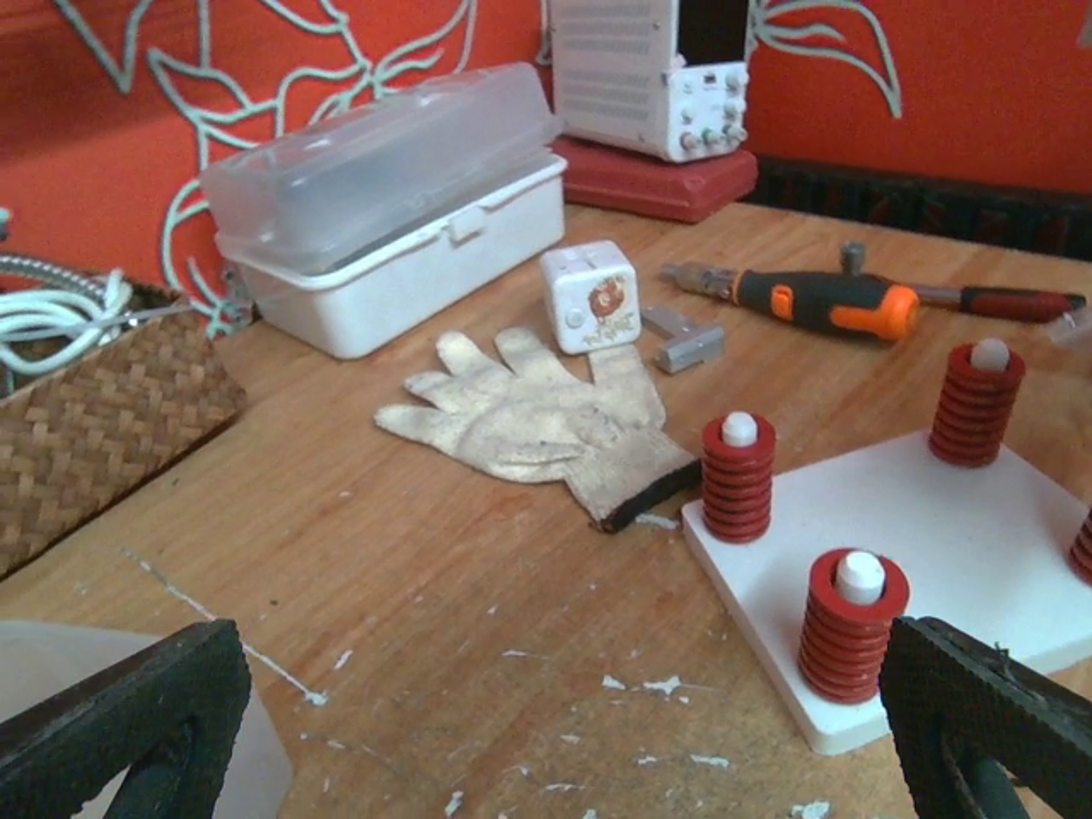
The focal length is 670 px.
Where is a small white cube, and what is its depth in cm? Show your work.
Location: (589, 296)
Edge pixels: (583, 244), (603, 347)
Span in the image = √((603 - 583)² + (347 - 244)²) = 105 px
True span ≈ 7.4 cm
Depth = focal length × true span / span in the image = 670 × 7.4 / 105 = 47.2 cm
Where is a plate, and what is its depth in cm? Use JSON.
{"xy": [956, 536], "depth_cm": 28.1}
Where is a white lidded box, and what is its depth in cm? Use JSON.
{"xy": [403, 214], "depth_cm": 47.3}
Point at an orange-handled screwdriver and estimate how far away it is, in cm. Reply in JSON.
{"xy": [836, 302], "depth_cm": 41.9}
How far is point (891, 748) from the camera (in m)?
0.232
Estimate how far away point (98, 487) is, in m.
0.376
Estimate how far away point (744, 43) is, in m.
0.583
